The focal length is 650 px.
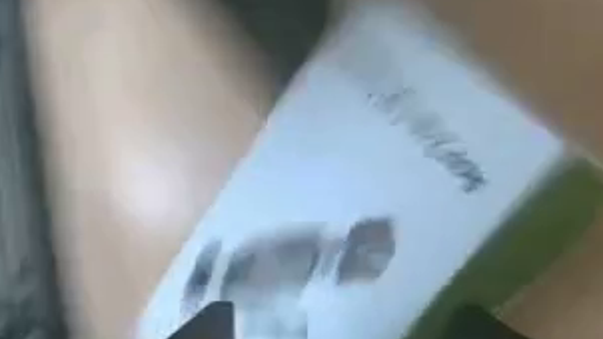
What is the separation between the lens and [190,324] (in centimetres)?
8.7

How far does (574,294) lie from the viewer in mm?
129

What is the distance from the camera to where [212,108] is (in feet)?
0.83

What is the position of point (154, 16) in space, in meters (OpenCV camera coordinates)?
(-0.068, -0.071, 0.314)

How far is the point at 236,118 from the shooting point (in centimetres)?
23.8

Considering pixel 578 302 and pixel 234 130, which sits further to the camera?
pixel 234 130

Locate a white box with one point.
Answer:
(356,260)

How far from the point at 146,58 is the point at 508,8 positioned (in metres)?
0.19

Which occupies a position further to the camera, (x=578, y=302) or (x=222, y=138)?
(x=222, y=138)

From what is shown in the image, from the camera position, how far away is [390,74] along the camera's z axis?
0.441 feet

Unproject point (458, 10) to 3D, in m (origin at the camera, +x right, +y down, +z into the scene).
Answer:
(0.041, -0.041, 0.174)

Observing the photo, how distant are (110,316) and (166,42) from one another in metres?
0.12

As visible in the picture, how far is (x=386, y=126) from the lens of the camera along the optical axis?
0.13 meters

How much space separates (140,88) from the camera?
30.5cm

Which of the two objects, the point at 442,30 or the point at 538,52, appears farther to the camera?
the point at 442,30

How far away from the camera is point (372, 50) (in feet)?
0.46

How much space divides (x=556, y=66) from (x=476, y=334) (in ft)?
0.26

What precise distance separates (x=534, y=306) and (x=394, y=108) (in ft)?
0.17
